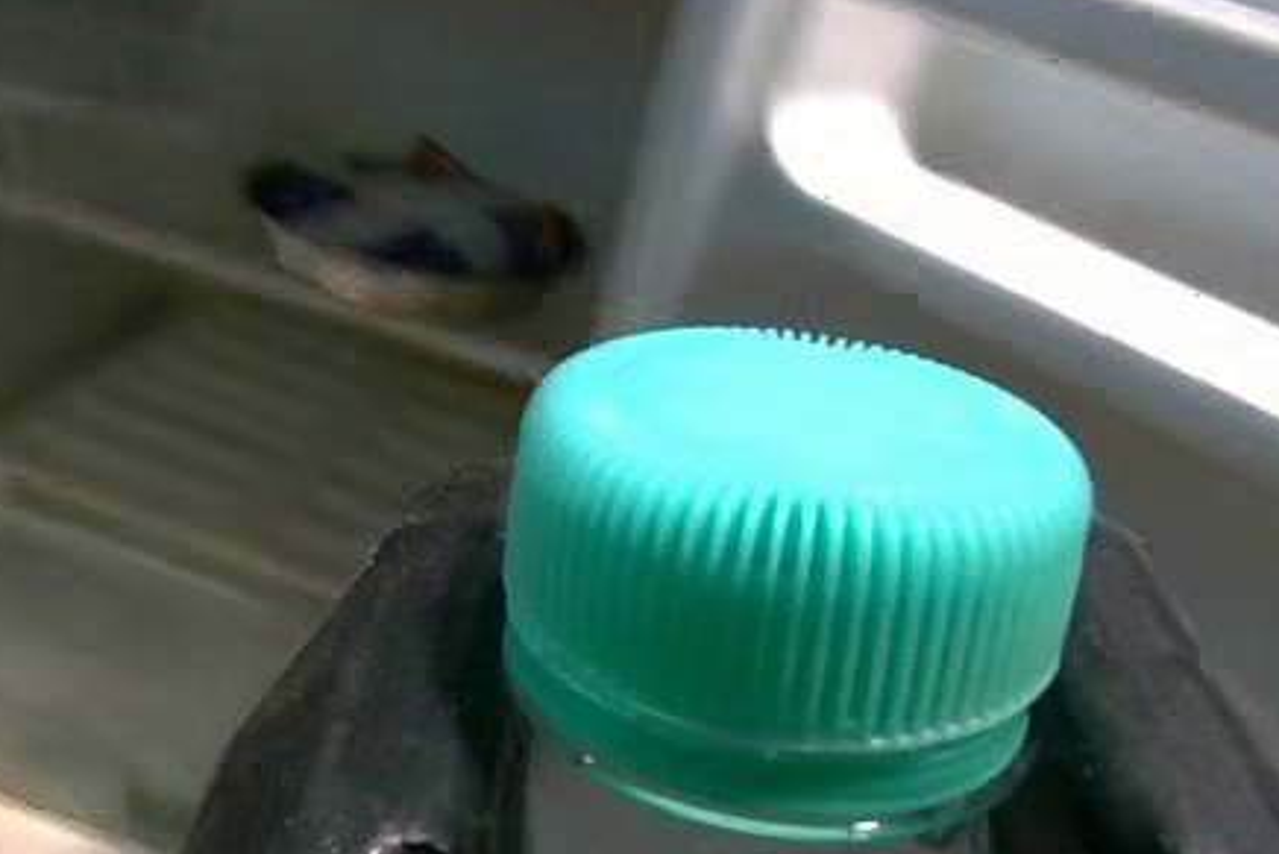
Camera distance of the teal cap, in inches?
Roughly 2.3 inches.
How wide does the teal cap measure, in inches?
Roughly 1.2 inches.
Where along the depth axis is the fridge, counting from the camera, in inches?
Roughly 7.3 inches.
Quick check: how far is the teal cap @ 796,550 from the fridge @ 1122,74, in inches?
Roughly 6.3 inches.
